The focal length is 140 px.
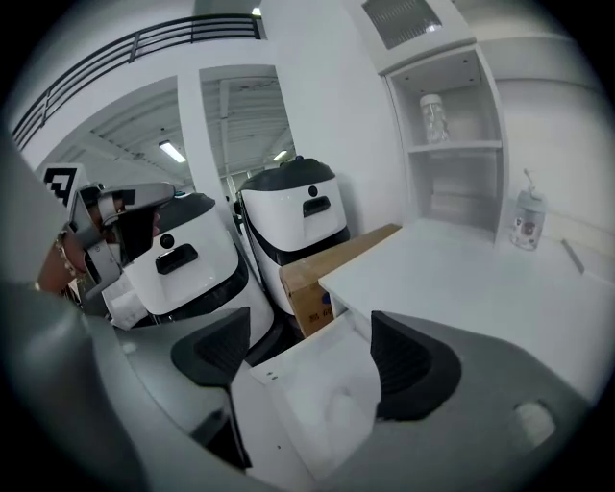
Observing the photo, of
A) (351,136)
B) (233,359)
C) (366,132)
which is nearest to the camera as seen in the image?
(233,359)

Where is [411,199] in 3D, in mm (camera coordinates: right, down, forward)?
(325, -137, 395)

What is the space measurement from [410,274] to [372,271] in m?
0.08

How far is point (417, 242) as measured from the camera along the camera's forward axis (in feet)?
1.11

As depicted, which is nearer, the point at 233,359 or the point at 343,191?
the point at 233,359

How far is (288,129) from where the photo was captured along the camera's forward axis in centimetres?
301.1

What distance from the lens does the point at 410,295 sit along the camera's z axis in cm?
21.0

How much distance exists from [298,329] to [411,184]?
2.964 ft

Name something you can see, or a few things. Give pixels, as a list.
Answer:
- drawer floor (288, 389)

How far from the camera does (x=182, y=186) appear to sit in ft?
12.69

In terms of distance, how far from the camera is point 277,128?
288.0cm

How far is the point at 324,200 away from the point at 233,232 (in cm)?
86.1

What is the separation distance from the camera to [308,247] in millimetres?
699

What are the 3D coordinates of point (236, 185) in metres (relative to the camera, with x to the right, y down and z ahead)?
(-2.347, -1.841, 4.271)

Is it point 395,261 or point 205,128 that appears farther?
point 205,128

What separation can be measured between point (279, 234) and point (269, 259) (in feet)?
0.55

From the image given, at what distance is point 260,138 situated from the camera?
3.22m

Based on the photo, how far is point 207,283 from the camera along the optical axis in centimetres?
51.8
